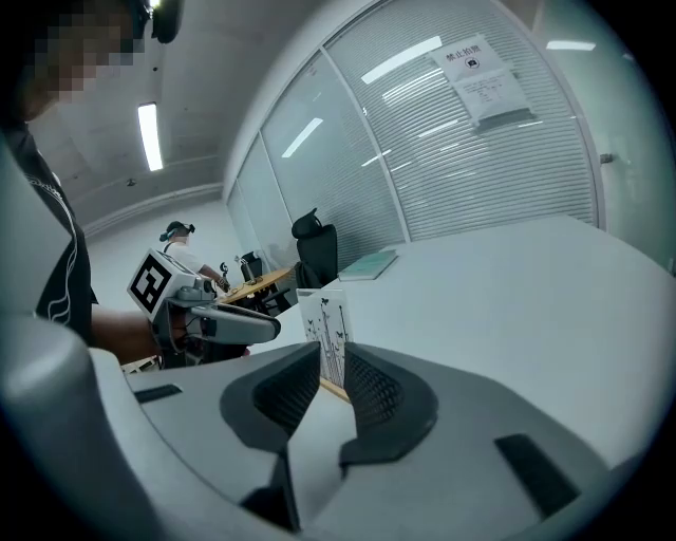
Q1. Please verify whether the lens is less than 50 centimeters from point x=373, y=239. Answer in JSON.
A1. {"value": false}

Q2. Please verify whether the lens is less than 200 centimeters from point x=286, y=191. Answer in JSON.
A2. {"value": true}

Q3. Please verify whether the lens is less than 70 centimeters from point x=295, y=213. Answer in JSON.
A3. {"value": false}

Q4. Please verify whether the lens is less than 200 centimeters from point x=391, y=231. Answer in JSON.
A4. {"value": true}

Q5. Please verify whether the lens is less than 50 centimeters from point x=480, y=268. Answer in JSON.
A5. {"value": true}

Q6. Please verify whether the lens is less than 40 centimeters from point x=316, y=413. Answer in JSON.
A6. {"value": true}

